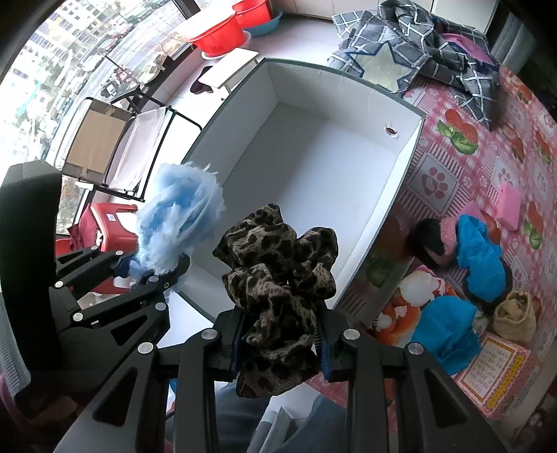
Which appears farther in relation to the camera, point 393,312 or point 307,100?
point 307,100

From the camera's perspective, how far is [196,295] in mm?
204

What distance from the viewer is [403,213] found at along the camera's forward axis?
0.815ft

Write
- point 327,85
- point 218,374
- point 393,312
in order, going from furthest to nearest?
1. point 327,85
2. point 393,312
3. point 218,374

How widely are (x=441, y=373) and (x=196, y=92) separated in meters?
1.444

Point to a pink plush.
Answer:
(508, 206)

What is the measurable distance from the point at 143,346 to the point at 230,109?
0.245m

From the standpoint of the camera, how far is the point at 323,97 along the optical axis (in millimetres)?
236

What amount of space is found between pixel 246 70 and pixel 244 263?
1117mm

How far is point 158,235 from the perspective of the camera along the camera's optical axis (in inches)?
3.96

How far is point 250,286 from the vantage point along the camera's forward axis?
0.282 ft

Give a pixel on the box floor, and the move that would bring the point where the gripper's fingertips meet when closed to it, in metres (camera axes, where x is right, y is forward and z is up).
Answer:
(306,181), offset (0.033, 0.145, 0.110)

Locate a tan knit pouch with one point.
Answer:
(515, 314)

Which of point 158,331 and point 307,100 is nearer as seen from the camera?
point 158,331

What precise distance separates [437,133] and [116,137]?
1.238 meters

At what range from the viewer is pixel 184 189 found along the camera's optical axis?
0.114m

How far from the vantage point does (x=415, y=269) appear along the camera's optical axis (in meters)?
0.184

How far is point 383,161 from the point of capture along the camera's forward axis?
0.254m

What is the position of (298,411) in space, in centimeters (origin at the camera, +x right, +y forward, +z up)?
(8.1, 74.5, -79.3)

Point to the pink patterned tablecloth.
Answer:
(458,129)

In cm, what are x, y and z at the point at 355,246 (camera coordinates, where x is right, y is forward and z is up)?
(9.2, 25.5, -1.1)
